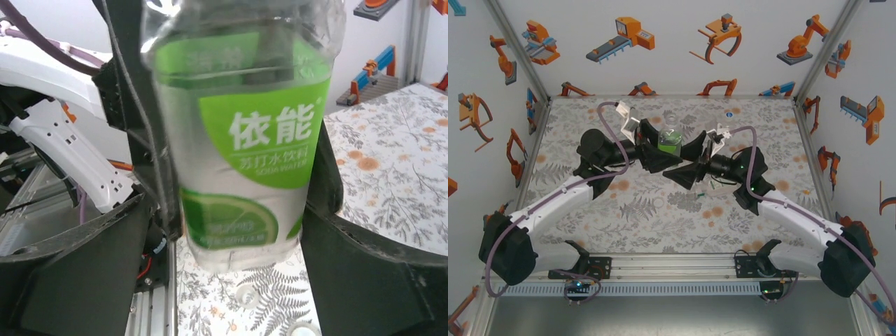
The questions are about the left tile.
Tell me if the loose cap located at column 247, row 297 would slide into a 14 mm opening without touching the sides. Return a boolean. False
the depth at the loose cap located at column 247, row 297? ~17.0 in
